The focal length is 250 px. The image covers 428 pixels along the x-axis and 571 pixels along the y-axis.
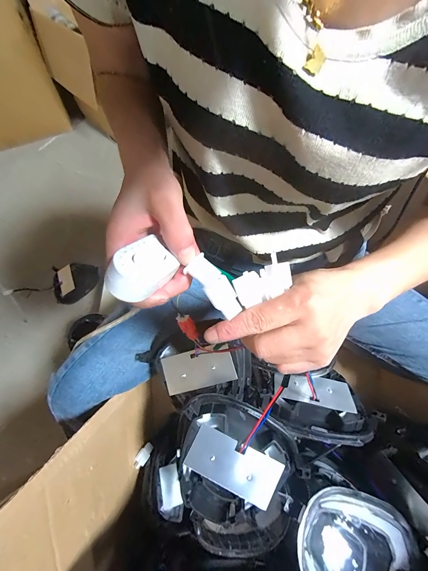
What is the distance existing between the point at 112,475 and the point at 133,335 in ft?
0.628

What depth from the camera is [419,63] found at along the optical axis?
14.3cm

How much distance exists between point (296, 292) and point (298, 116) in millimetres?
118

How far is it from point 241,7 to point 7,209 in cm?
160.9

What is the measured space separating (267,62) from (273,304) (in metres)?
0.153

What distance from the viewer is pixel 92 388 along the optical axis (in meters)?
0.339

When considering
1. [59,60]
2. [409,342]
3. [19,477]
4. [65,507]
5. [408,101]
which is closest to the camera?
[408,101]

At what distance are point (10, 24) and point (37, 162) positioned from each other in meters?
0.517

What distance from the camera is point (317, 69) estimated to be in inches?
6.21

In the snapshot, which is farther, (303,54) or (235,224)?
(235,224)

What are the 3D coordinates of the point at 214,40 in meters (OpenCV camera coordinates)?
(0.000, -0.154, 0.159)

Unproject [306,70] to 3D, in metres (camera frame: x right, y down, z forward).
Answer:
(0.058, -0.135, 0.158)

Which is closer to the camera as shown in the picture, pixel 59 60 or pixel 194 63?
pixel 194 63

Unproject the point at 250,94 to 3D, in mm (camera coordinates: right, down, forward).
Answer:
(25, -133, 176)

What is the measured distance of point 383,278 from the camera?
0.690ft

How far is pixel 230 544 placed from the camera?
306mm

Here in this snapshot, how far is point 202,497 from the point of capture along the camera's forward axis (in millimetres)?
301

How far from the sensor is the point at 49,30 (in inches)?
40.10

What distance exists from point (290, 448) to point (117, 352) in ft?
0.826

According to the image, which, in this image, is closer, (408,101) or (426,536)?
(408,101)

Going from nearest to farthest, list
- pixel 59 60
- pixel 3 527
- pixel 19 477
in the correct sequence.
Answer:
pixel 3 527, pixel 19 477, pixel 59 60

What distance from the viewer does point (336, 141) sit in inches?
6.74

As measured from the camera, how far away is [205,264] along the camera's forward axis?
0.562 feet
